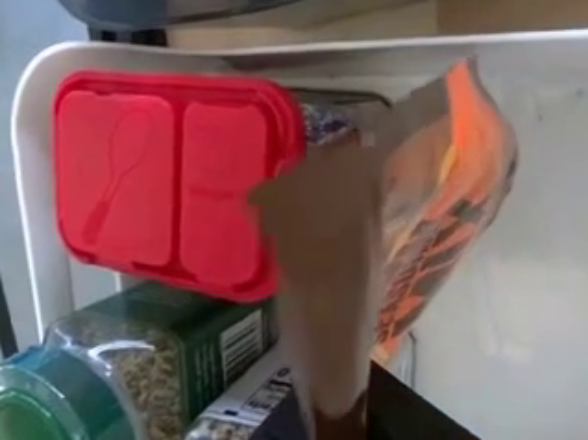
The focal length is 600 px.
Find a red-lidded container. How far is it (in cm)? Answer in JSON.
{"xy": [172, 141], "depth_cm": 12.8}
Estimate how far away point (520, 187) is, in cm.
18.0
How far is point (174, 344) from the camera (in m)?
0.157
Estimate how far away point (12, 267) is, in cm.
150.9
